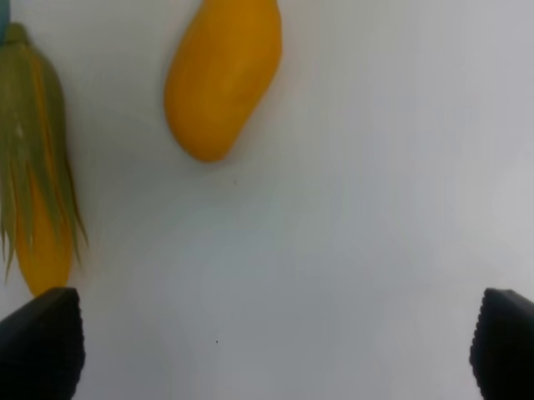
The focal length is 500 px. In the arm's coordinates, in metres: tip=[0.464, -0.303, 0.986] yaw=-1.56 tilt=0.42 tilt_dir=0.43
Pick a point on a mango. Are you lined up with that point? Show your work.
Mango: at (224, 70)
Going straight down, the gripper lands at: (333, 239)
Error right in the image: about -0.067 m
Error up in the image: about 0.114 m
Image right, in the arm's axes = (cos(yaw), sin(yaw)) = (cos(-1.56), sin(-1.56)) = (0.011, -1.000)
Image up, in the arm's axes = (-sin(yaw), cos(yaw)) = (1.000, 0.011)
Move = error right * image right + error up * image up = -0.067 * (0.011, -1.000) + 0.114 * (1.000, 0.011) = (0.113, 0.068) m
New position = tip + move = (0.464, -0.303) + (0.113, 0.068) = (0.577, -0.235) m
Distance to move = sqrt(0.113^2 + 0.068^2) = 0.132 m
Lined up (within 0.02 m)? 0.132 >= 0.02, so no
